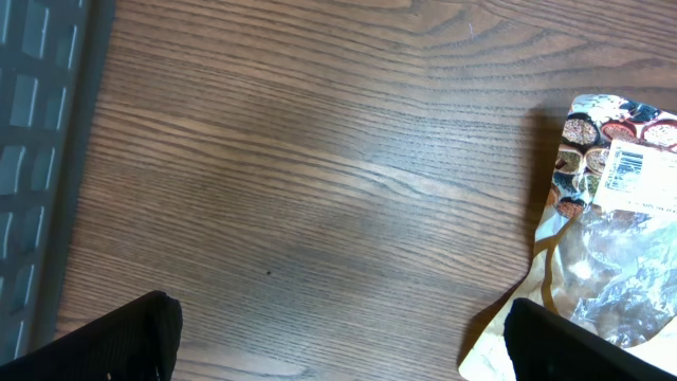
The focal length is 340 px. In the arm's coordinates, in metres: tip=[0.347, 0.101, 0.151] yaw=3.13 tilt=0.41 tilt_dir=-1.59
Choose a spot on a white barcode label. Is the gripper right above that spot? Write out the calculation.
White barcode label: at (638, 184)
Where the gripper would land: (337, 228)
Error right in the picture ~ 0.183 m
Error up in the picture ~ 0.035 m
Picture right, in the arm's axes = (cos(yaw), sin(yaw)) = (cos(3.13), sin(3.13)) = (-1.000, 0.012)
Picture up, in the arm's axes = (-sin(yaw), cos(yaw)) = (-0.012, -1.000)
Move = error right * picture right + error up * picture up = 0.183 * (-1.000, 0.012) + 0.035 * (-0.012, -1.000) = (-0.183, -0.033) m
New position = tip + move = (0.347, 0.101) + (-0.183, -0.033) = (0.164, 0.068) m
Distance to move = sqrt((-0.183)**2 + (-0.033)**2) = 0.186 m
Lined up (within 0.02 m)? 0.186 >= 0.02, so no
